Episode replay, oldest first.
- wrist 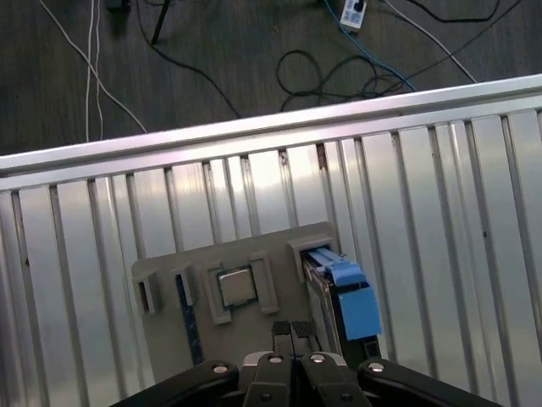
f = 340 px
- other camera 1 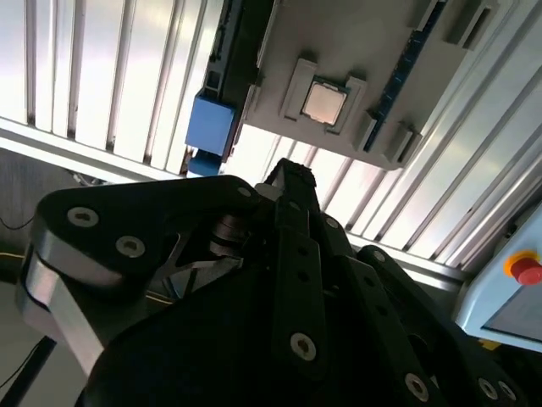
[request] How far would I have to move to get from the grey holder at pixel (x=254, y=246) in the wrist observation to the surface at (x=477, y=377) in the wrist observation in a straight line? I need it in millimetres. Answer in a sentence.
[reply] It's about 270 mm.
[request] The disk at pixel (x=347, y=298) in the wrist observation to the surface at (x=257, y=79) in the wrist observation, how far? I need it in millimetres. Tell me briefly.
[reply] Around 1135 mm.
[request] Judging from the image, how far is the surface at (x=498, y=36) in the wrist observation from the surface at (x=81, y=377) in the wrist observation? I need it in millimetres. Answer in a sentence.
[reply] I'd say 1586 mm.
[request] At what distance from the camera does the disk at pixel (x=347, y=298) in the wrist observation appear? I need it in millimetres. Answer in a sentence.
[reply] The depth is 187 mm.
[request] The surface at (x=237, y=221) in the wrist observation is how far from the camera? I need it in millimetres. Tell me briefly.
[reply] About 347 mm from the camera.
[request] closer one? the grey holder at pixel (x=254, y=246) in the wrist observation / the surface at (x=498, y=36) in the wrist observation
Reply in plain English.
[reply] The grey holder at pixel (x=254, y=246) in the wrist observation, I think.
